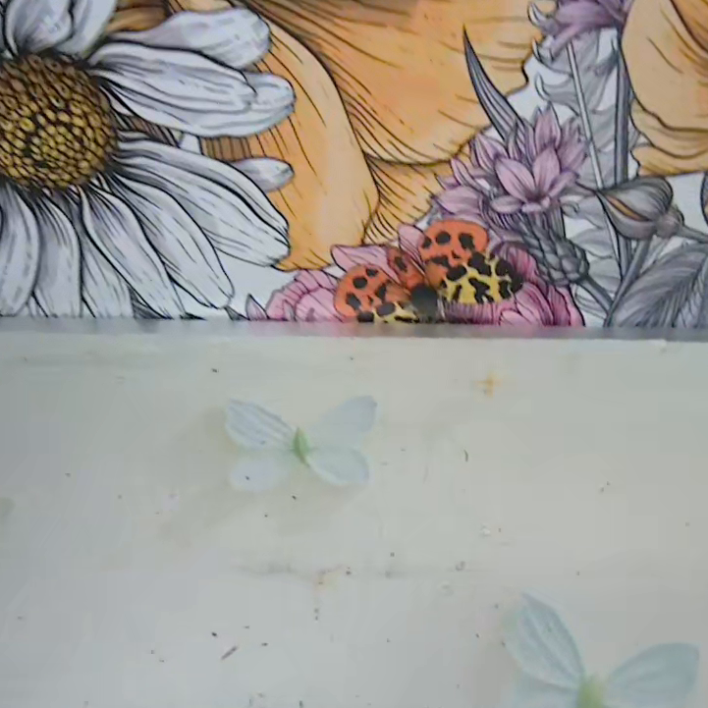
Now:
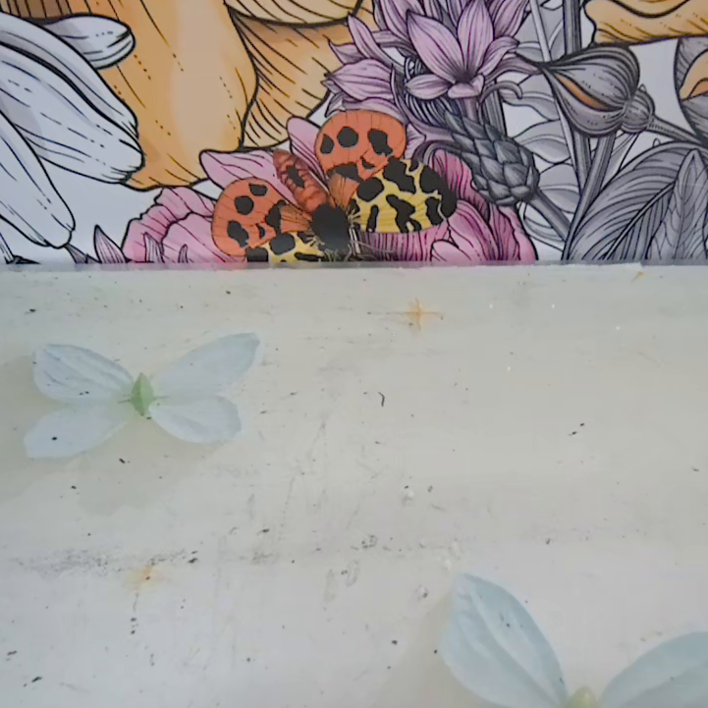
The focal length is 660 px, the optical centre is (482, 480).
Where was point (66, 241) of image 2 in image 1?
[225, 304]
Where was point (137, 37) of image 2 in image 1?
[296, 171]
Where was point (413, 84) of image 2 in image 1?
[496, 203]
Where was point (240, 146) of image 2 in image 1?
[361, 243]
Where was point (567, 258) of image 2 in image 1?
[608, 327]
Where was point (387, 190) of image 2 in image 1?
[469, 274]
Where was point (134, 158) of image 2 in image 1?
[283, 250]
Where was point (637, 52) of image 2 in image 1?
[671, 181]
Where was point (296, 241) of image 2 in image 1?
[396, 307]
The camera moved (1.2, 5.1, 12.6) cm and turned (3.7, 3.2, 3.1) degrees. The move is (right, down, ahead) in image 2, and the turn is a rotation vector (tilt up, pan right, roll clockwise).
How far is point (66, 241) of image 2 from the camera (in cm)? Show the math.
Match in image 1: (225, 304)
Lens distortion: small, but non-square pixels can throw off triangulation
Depth ~ 40.9 cm
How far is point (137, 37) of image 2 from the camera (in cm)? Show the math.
Match in image 1: (296, 171)
Lens distortion: small, but non-square pixels can throw off triangulation
Depth ~ 34.6 cm
